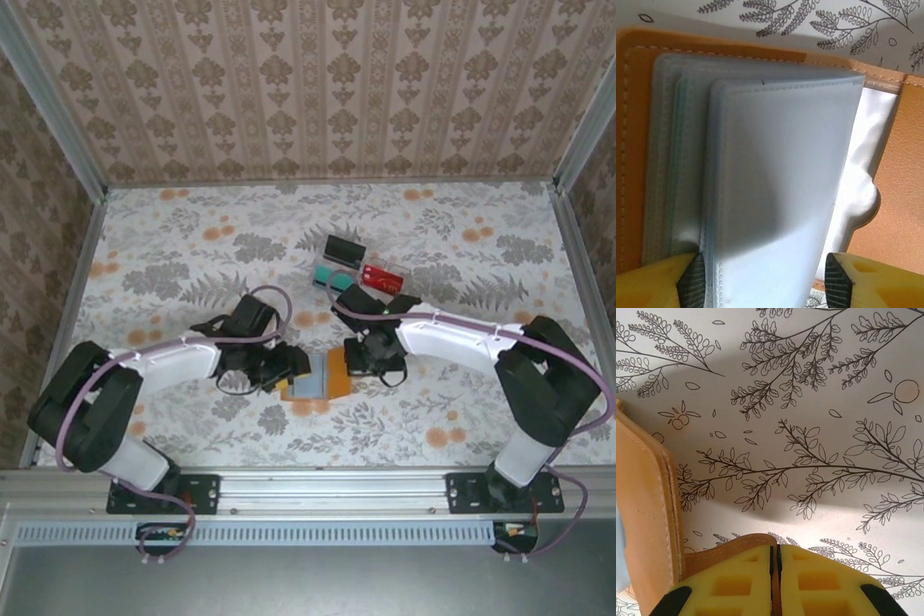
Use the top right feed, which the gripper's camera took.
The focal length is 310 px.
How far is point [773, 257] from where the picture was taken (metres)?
0.101 metres
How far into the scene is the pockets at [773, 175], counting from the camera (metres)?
0.088 metres
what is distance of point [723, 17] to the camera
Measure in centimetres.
8.1 centimetres
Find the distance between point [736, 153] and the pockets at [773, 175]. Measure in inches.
0.6 inches
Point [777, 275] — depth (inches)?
4.2 inches
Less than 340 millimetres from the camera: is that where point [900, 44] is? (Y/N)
Y
